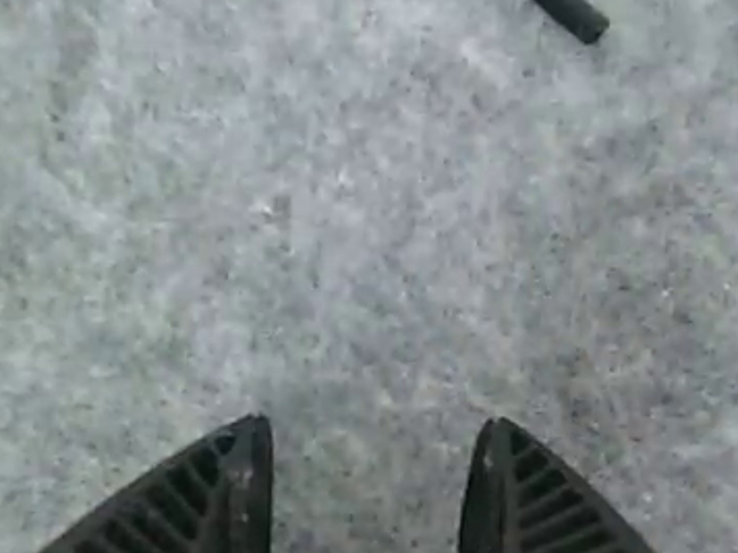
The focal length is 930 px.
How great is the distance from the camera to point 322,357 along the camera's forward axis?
13.6cm

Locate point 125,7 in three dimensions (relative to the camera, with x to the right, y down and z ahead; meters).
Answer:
(-0.034, -0.038, 0.132)

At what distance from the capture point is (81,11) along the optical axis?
0.130 metres

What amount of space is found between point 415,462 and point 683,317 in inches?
1.96

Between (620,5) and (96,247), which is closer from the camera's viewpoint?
(96,247)

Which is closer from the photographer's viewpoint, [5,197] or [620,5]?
[5,197]

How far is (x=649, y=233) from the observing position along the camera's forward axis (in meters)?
0.150

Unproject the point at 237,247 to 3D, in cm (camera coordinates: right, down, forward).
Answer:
(-1.9, -0.4, 13.4)

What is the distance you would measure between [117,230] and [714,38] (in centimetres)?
10.0

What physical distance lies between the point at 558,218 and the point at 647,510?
0.157 ft

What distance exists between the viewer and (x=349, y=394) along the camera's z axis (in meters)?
0.136

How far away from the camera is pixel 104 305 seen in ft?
0.421

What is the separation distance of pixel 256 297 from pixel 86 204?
0.088ft

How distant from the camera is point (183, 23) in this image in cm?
13.4

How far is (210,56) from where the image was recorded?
0.441 feet

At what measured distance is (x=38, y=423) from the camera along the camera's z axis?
125 millimetres

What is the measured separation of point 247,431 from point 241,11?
2.40 inches

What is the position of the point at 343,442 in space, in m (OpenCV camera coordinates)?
(-0.004, 0.024, 0.135)

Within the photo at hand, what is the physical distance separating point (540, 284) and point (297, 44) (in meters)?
0.052

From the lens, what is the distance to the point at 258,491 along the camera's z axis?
11.4cm
